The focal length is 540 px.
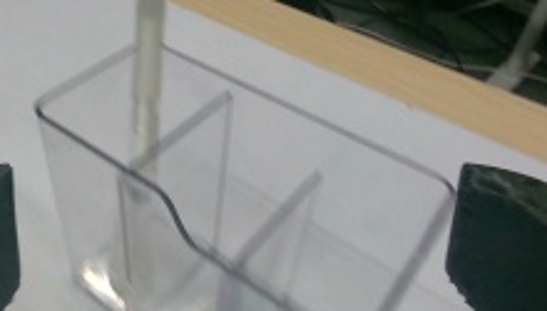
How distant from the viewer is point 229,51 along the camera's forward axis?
407 mm

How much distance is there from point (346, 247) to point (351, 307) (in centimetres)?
3.6

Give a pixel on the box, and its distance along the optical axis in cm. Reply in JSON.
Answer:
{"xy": [304, 272], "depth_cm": 22.3}

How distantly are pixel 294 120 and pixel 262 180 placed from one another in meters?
0.03

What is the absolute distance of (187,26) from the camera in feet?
1.40

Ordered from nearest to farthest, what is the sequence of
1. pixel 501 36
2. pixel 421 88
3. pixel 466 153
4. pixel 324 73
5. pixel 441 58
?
1. pixel 466 153
2. pixel 324 73
3. pixel 421 88
4. pixel 441 58
5. pixel 501 36

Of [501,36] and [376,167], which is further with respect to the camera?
[501,36]

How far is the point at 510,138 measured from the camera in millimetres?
398

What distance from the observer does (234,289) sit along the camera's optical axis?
15.7cm

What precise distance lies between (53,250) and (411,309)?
0.17 meters

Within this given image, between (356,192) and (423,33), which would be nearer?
(356,192)

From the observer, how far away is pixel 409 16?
185.1 cm

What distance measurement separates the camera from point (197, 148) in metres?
0.21

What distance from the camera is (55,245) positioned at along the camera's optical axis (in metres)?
0.25

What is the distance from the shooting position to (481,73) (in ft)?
5.39

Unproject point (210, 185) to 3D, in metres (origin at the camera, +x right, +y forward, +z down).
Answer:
(-0.027, 0.228, 0.013)

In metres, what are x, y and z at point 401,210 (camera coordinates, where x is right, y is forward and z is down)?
(0.040, 0.185, 0.018)

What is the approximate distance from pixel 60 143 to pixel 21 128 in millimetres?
163
